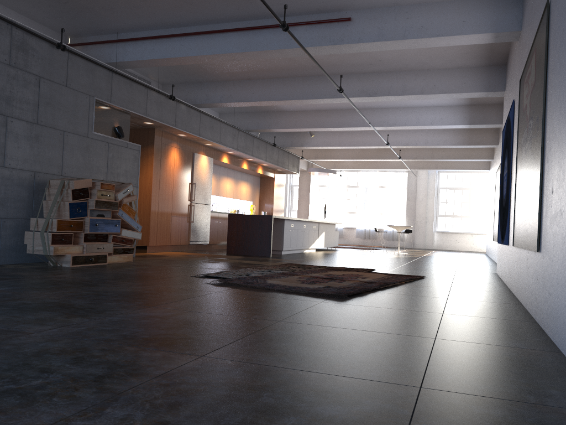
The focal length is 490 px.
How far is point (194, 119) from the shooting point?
1121 centimetres

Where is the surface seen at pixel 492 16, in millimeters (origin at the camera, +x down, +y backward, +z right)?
(-2812, -6679, 2575)

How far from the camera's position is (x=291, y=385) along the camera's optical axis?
6.97 feet

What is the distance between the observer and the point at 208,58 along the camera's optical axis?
8227 millimetres

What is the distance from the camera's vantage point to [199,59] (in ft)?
27.3

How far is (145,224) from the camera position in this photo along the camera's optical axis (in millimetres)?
10638

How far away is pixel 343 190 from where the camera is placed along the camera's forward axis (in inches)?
981

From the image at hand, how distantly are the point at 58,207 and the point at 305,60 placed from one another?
527 cm

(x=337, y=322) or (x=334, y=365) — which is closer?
(x=334, y=365)

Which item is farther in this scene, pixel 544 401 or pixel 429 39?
pixel 429 39

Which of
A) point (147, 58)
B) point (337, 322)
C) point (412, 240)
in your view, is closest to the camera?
point (337, 322)

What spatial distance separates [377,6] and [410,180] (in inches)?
680

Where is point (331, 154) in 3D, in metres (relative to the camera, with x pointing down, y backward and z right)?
(-2.71, -19.37, 1.11)

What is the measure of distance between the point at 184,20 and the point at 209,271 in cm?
414

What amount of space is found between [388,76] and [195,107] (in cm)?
441

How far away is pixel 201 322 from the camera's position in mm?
3398

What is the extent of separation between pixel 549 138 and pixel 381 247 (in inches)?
728

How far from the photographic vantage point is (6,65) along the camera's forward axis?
21.8 feet

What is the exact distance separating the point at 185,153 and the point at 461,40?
7076mm

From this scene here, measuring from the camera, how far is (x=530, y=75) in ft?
17.0

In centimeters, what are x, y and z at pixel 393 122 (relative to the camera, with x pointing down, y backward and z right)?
(-264, -1284, 234)

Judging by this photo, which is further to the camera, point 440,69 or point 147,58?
point 440,69

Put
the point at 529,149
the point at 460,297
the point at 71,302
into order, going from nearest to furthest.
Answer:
1. the point at 71,302
2. the point at 529,149
3. the point at 460,297
